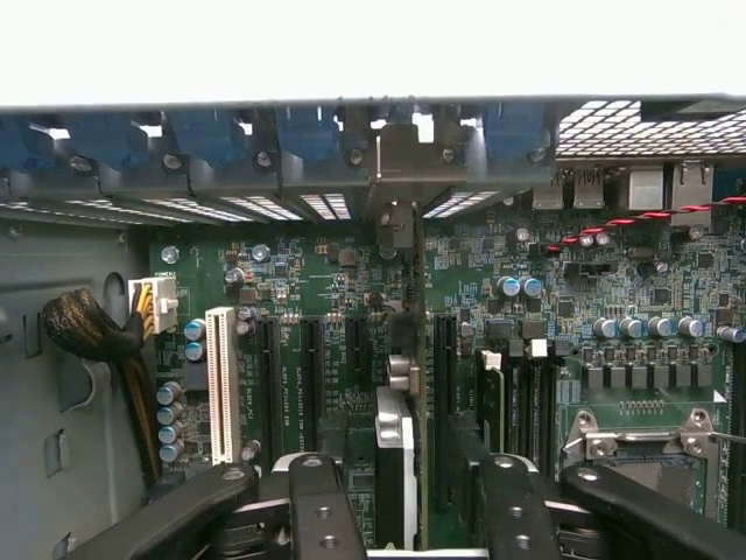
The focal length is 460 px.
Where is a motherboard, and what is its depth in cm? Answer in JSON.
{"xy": [586, 352], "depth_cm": 21.6}
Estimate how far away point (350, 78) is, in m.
0.06
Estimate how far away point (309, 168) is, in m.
0.10
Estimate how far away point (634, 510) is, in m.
0.09
